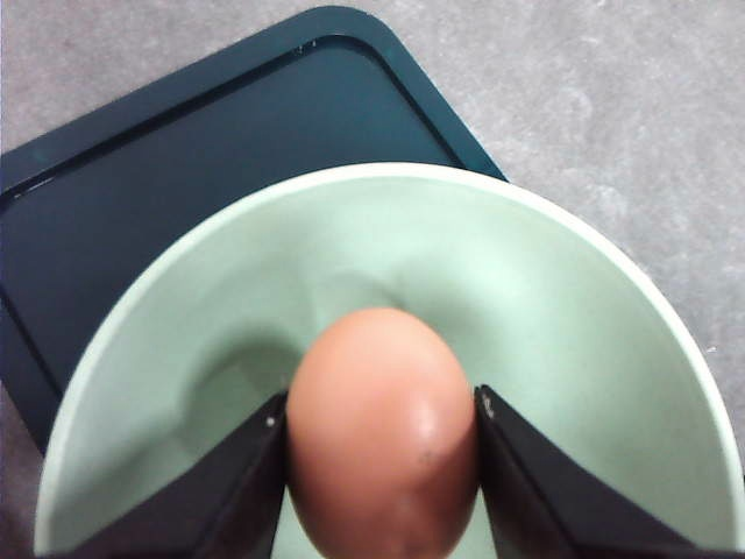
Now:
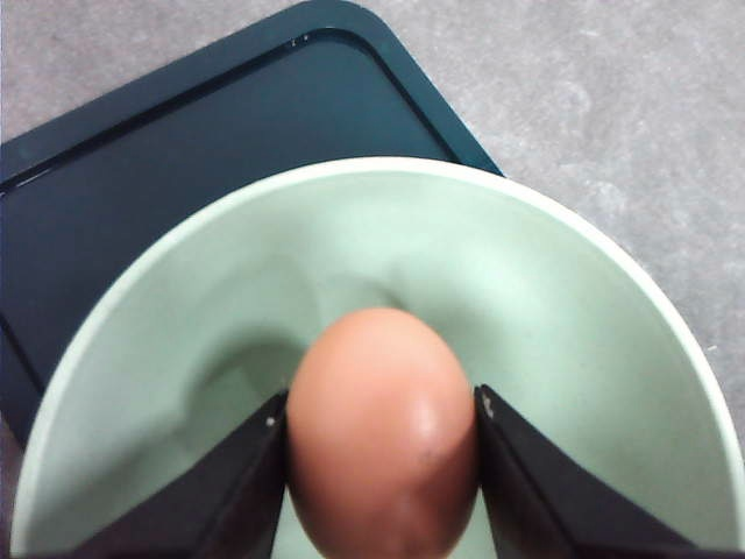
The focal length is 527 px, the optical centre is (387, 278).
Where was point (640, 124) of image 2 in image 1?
[641, 129]
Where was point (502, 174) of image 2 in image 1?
[505, 178]
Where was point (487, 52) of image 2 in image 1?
[490, 59]
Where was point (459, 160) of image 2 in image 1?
[462, 164]
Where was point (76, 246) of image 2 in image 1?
[89, 247]
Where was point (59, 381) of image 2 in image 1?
[80, 378]
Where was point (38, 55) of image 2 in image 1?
[51, 60]
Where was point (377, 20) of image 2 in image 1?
[384, 27]
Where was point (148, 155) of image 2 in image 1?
[159, 159]
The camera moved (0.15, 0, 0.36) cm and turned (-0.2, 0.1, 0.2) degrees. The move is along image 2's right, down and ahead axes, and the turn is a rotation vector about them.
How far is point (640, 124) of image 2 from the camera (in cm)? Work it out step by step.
In image 1: (641, 129)
Lens distortion: small
With the camera's turn undone = (641, 129) rotated by (0.2, -0.1, -0.2) degrees = (640, 126)
Disparity in y = 126 − 124 = 2 px, too small to triangulate
Estimated depth ≈ 20.4 cm
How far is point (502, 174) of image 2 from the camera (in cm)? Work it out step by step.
In image 1: (505, 178)
Lens distortion: small
With the camera's turn undone = (505, 178) rotated by (0.2, -0.1, -0.2) degrees = (504, 176)
Disparity in x = 504 − 502 = 2 px, too small to triangulate
Estimated depth ≈ 18.4 cm
